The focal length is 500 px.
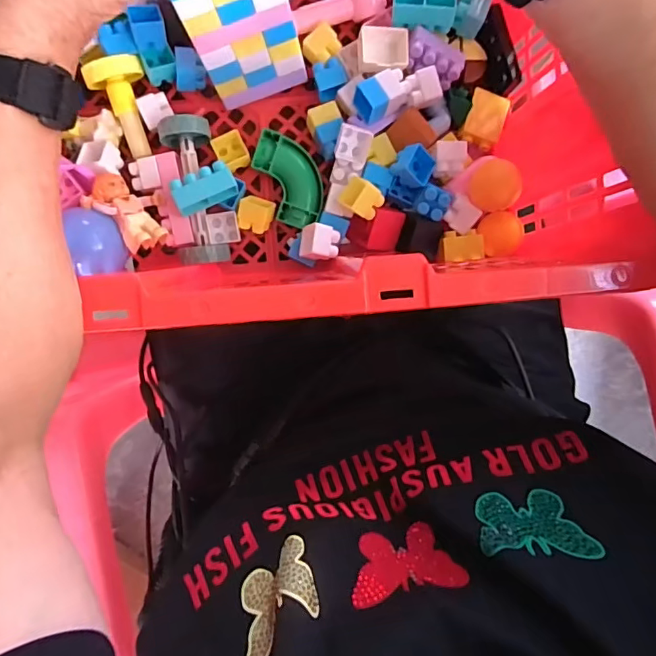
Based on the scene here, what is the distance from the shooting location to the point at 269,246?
1.363ft

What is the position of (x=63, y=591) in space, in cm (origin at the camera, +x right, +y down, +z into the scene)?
(-11.0, 10.9, 20.6)

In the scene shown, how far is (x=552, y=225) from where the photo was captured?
371 millimetres

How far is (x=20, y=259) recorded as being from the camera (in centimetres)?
22.0

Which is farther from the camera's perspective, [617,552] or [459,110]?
[459,110]

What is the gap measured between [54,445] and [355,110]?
0.34 meters

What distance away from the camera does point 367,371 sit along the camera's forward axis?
1.411 feet

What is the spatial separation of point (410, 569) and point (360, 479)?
65 millimetres

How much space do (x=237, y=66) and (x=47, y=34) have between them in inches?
6.60

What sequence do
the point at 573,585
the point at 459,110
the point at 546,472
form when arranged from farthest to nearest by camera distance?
the point at 459,110 > the point at 546,472 > the point at 573,585

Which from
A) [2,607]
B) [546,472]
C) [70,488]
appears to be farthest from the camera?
[70,488]

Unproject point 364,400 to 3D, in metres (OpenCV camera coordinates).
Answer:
(0.030, 0.060, 0.407)

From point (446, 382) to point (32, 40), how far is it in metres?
0.34

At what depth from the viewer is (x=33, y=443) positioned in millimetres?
244

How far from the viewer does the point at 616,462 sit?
25.5cm

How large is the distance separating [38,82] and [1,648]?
9.09 inches

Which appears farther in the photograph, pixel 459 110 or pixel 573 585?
pixel 459 110

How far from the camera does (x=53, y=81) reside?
0.23 m

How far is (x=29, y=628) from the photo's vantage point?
0.19m

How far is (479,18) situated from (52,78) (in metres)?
0.30

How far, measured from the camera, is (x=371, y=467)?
1.017ft

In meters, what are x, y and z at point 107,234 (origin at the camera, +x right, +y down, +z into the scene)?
(-0.167, -0.071, 0.375)
